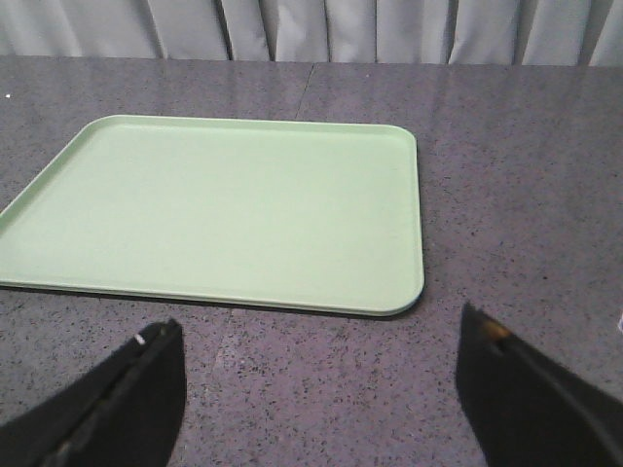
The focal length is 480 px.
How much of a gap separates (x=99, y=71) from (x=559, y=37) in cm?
65.0

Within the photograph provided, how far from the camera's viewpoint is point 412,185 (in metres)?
0.461

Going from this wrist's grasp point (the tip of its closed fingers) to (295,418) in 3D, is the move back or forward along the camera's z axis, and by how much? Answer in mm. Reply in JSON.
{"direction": "forward", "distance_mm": 179}

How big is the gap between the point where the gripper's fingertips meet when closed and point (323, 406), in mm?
202

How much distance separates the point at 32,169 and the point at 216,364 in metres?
0.339

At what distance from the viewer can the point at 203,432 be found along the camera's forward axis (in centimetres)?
29.2

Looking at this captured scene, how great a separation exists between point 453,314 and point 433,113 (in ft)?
1.010

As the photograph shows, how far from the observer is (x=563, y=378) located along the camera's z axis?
0.082 meters

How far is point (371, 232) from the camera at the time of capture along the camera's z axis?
1.368 ft

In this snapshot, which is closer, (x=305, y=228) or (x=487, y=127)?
(x=305, y=228)

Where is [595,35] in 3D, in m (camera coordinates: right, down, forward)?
(0.381, -0.248, 0.641)

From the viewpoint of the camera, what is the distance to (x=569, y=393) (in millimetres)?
77

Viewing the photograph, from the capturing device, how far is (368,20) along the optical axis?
0.673 meters

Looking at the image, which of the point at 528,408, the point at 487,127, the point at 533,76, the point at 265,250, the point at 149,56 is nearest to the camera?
the point at 528,408

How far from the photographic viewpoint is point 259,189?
18.35 inches

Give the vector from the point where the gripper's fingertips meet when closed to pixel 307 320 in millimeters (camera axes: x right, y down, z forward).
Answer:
(-4, 40, 234)

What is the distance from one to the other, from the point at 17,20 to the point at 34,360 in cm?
63.8

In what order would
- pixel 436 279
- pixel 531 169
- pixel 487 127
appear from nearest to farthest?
1. pixel 436 279
2. pixel 531 169
3. pixel 487 127

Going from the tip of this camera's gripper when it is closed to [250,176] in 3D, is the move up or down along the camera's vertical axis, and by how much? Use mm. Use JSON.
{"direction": "up", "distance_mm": 78}

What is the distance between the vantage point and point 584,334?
1.092 ft

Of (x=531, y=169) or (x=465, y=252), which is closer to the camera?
(x=465, y=252)

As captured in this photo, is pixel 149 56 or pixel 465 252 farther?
pixel 149 56

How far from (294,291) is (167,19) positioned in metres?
0.522

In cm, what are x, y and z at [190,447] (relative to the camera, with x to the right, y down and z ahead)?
(-7.0, 13.3, 28.5)

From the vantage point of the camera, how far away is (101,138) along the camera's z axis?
1.824ft

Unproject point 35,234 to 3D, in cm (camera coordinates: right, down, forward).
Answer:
(-24.4, 1.1, 43.2)

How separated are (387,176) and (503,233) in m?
0.122
